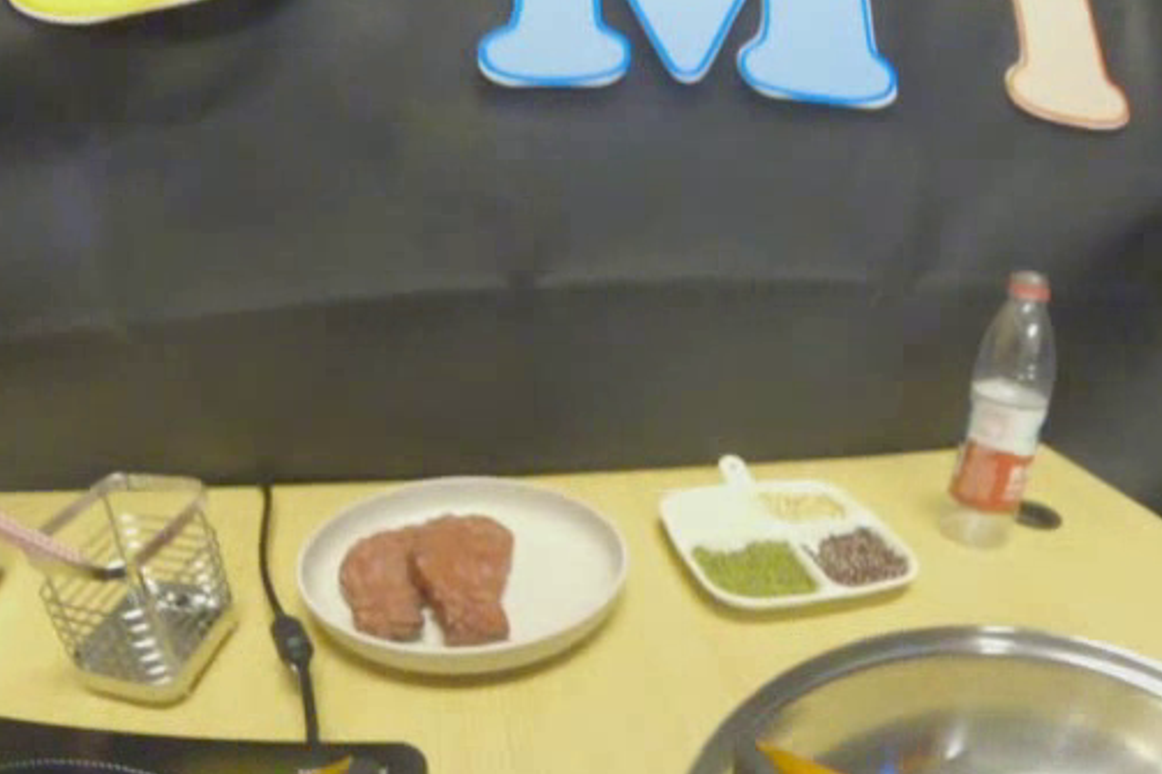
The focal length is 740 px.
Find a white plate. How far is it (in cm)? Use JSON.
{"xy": [569, 548], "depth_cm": 51.8}
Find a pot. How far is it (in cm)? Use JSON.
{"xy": [1043, 717], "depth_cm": 26.5}
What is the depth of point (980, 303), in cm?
61.0
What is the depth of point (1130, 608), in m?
0.391
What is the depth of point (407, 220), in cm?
53.7
